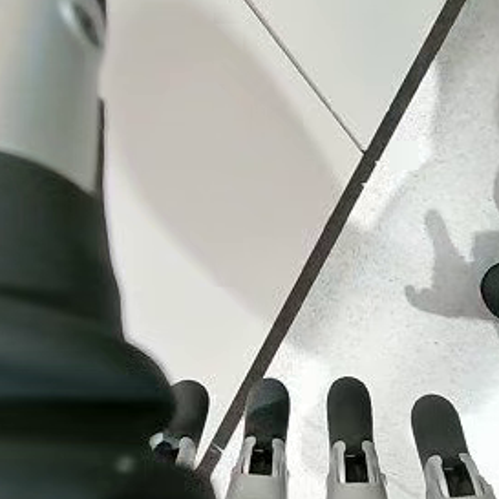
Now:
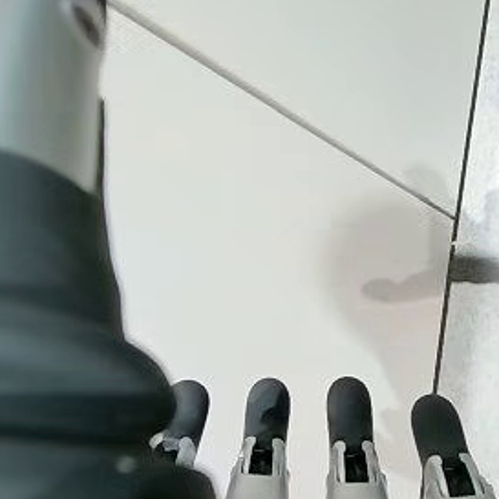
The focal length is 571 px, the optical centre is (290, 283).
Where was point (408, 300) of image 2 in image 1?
[289, 201]
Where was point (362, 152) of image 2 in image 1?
[280, 31]
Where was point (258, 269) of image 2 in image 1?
[128, 68]
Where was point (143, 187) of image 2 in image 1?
out of view
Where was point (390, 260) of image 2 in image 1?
[280, 151]
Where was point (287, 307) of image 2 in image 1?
[150, 124]
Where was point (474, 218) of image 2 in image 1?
[389, 170]
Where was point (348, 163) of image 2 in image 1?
[260, 31]
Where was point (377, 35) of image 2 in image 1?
out of view
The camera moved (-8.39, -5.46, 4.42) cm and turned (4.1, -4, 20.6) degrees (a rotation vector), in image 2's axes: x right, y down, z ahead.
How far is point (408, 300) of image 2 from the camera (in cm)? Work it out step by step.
Same point in image 1: (289, 201)
Lens distortion: small
Without the rotation = (289, 201) rotated by (-4.1, 4, -20.6) degrees = (307, 240)
Shift in x = 307 - 408 = -101 px
Pixels from centre = 307 - 290 = 17 px
Depth = (focal length * move right - pixels from centre * move ahead) / shift = (571 * (-8.39) - 17 * 4.42) / (-101) = (-4790.69 - 75.14) / (-101) = -4865.83 / (-101) = 48.2 cm
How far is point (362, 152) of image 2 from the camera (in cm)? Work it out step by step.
Same point in image 1: (280, 31)
Lens distortion: small
Without the rotation = (280, 31) rotated by (-4.1, 4, -20.6) degrees = (241, 90)
Shift in x = 241 - 362 = -121 px
Pixels from centre = 241 - 290 = -49 px
Depth = (focal length * move right - pixels from centre * move ahead) / shift = (571 * (-8.39) - (-49) * 4.42) / (-121) = (-4790.69 - (-216.58)) / (-121) = -4574.11 / (-121) = 37.8 cm
